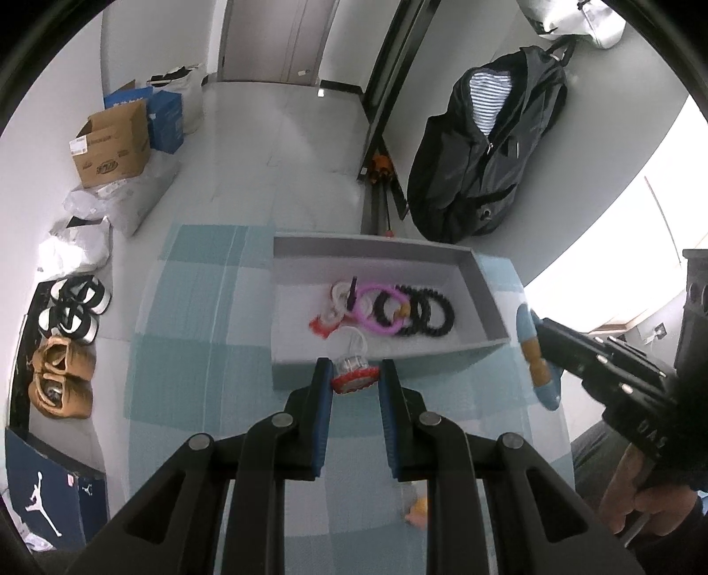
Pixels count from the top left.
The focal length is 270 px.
> need distance the surface at x=222, y=109 to the surface at x=317, y=265
Reply in plain English.
Approximately 166.7 centimeters.
> how far is it the surface at x=470, y=228 to the surface at x=512, y=201
Reply in plain English.
Roughly 10.5 centimeters in a straight line.
> the surface at x=512, y=201 further than 70 centimeters from cam
Nope.
> What depth does the camera see the surface at x=471, y=508 at? Reply in plain English.
Maybe 4.3 centimeters.
> Can you tell how far the surface at x=132, y=322 is from the camera? Reply in plain English.
It's 53.6 centimeters away.
> Estimate the camera's range to the surface at x=317, y=265. Reply in plain English.
Maybe 22.0 centimeters.
> The surface at x=470, y=228 vs the surface at x=222, y=109, which is nearer the lens? Reply in plain English.
The surface at x=470, y=228, by the look of it.
> How far off is the surface at x=252, y=279 from whoever took this picture? Reply in plain English.
The surface at x=252, y=279 sits about 23.0 centimeters away.
